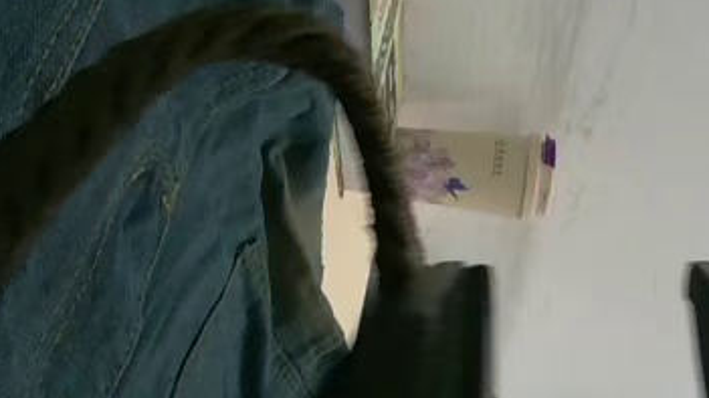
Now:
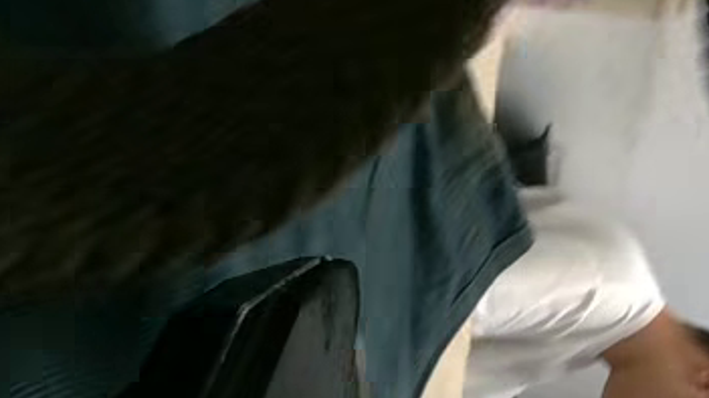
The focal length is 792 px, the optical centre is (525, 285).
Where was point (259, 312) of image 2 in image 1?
on the gripper
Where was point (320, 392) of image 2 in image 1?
on the gripper
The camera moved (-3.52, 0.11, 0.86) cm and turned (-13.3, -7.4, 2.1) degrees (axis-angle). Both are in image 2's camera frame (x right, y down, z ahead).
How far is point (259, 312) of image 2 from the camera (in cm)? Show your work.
Same point in image 1: it moves with the camera, so can't triangulate
Estimated depth ≈ 7.2 cm
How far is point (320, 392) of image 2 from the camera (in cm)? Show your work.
Same point in image 1: it moves with the camera, so can't triangulate
Estimated depth ≈ 8.1 cm
